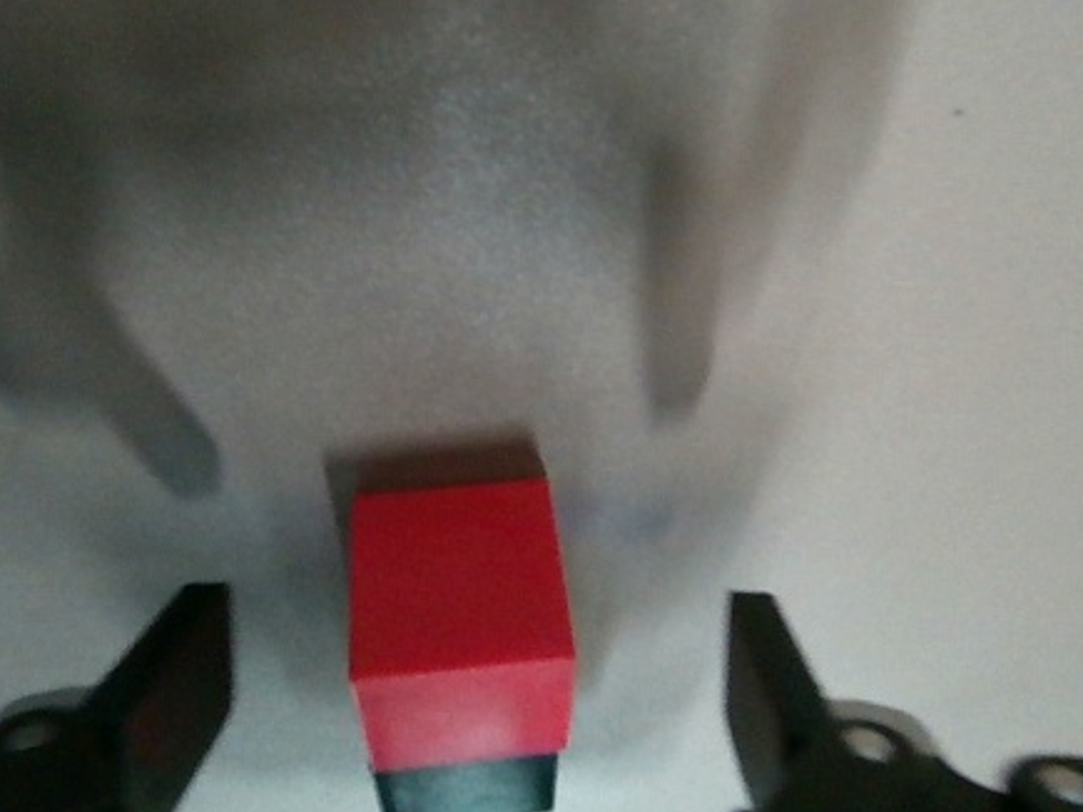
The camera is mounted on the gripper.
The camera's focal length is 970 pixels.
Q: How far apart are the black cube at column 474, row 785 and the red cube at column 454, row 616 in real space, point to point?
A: 1.5 inches
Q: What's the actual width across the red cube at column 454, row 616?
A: 1.2 inches
